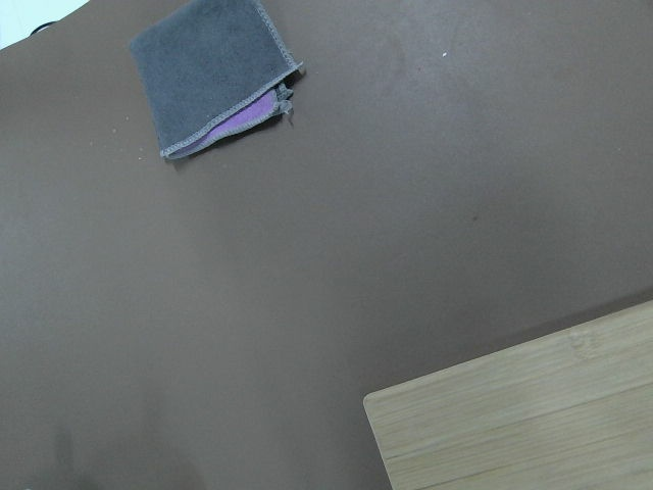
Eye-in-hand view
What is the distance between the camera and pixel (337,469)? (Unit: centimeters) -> About 34.1 centimeters.
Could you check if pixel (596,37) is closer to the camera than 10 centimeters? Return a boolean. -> False
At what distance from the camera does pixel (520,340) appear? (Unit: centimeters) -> About 31.4 centimeters.
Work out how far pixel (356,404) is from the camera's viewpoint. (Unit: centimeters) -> About 34.2 centimeters.
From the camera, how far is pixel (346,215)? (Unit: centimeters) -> About 36.0 centimeters.
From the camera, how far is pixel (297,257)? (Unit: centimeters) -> About 36.8 centimeters.
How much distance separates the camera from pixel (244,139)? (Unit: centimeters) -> About 39.2 centimeters.
